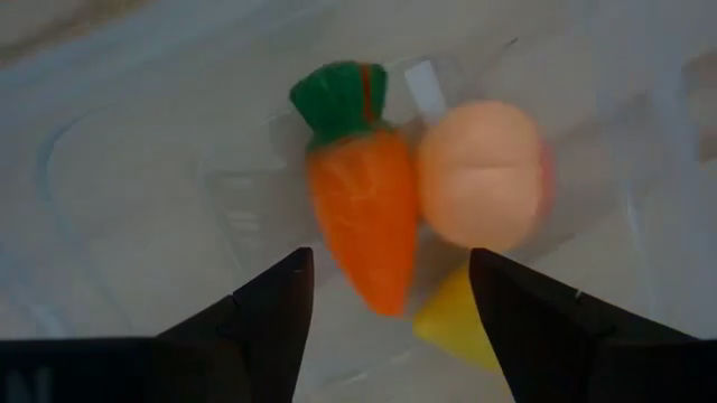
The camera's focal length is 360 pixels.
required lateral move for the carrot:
Left.
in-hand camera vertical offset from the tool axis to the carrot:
Up 2.8 centimeters.
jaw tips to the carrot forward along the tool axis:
1.6 centimeters.
